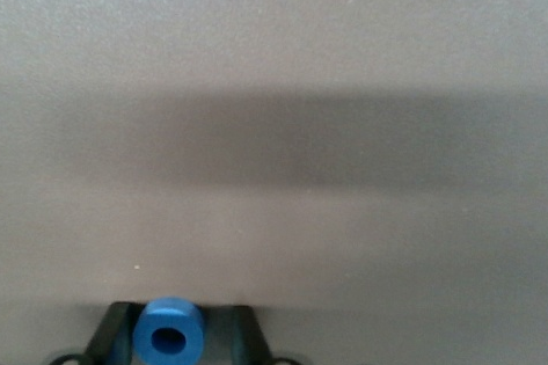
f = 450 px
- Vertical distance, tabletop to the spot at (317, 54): 0 cm.
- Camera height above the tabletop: 14 cm.
